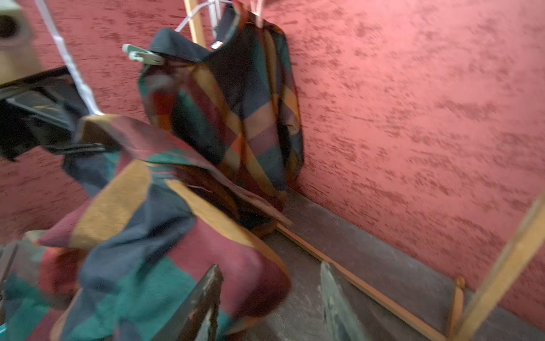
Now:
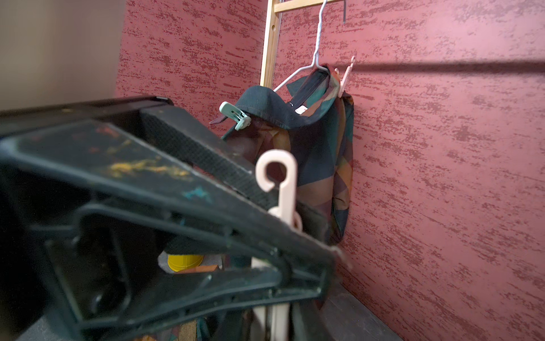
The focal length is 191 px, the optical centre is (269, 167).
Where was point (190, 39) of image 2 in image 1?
[131, 11]
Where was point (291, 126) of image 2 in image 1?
[200, 58]
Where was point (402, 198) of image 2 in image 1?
[334, 107]
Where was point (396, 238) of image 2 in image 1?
[337, 144]
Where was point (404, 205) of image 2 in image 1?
[336, 113]
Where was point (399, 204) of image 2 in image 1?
[333, 113]
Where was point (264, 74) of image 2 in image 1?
[192, 25]
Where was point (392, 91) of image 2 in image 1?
[308, 9]
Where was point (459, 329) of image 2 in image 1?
[388, 201]
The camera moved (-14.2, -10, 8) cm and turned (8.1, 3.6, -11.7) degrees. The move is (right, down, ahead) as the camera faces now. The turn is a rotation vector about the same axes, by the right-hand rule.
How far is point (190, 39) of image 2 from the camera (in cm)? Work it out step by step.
In image 1: (131, 11)
Lens distortion: small, but non-square pixels can throw off triangulation
Estimated depth: about 51.9 cm
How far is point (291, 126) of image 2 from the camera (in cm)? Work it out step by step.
In image 1: (200, 58)
Lens distortion: small, but non-square pixels can throw off triangulation
Estimated depth: about 27.9 cm
